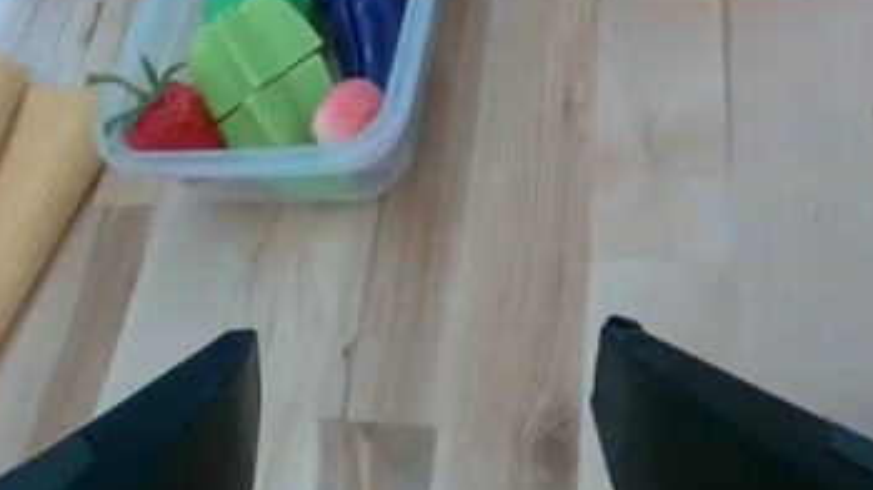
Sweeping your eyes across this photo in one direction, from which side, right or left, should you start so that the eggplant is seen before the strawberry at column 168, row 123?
right
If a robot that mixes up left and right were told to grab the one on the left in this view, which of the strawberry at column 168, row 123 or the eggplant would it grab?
the eggplant
